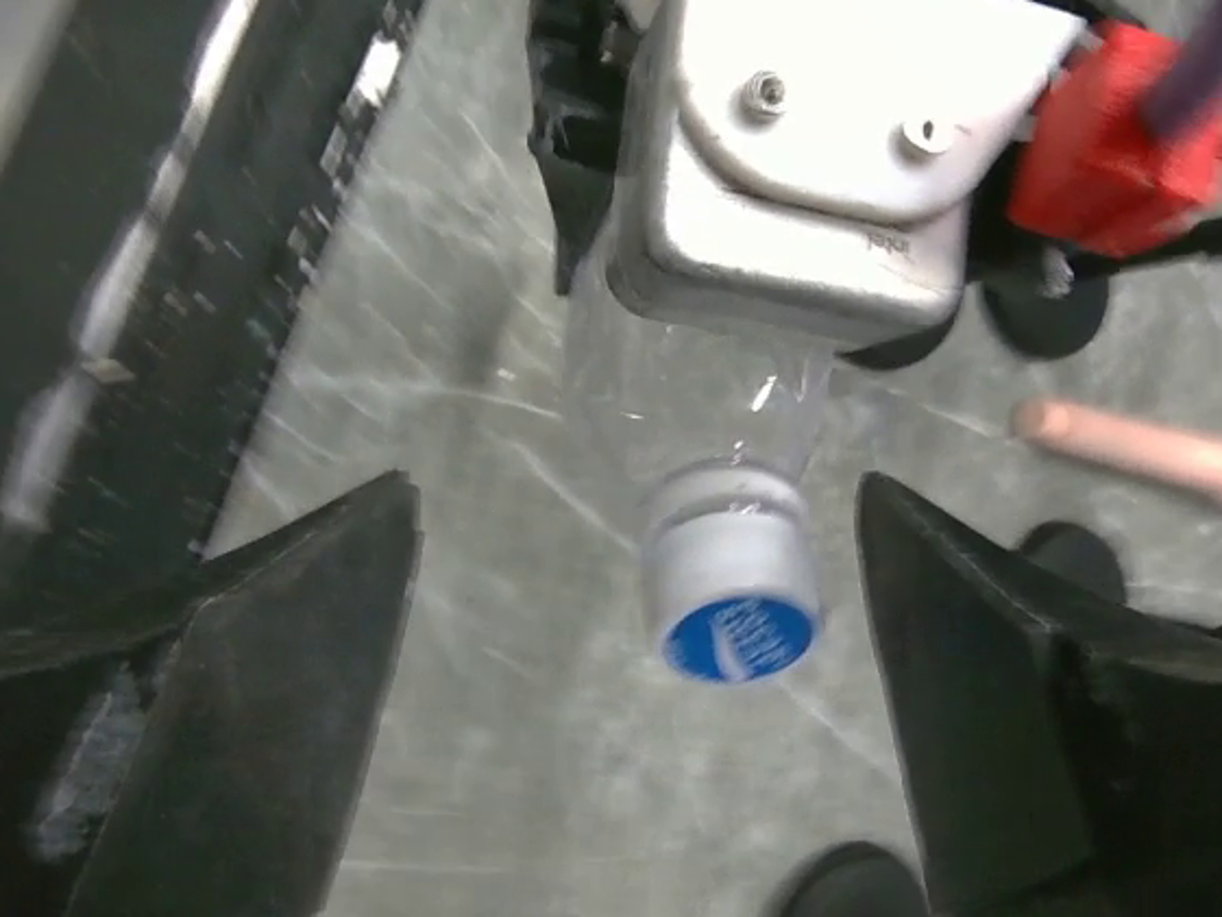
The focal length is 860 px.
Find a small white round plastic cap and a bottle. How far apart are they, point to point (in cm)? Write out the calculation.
Small white round plastic cap: pixel (728, 573), depth ~ 13.5 cm
Bottle: pixel (704, 417), depth ~ 15.6 cm
Gap across the image ~ 2.4 cm
Depth gap = 15.6 - 13.5 = 2.1 cm
Total distance = sqrt(gap across the image**2 + depth gap**2) = sqrt(2.4**2 + 2.1**2) = 3.2 cm
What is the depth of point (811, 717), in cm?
46.1
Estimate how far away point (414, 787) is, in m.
0.37
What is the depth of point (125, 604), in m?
0.09
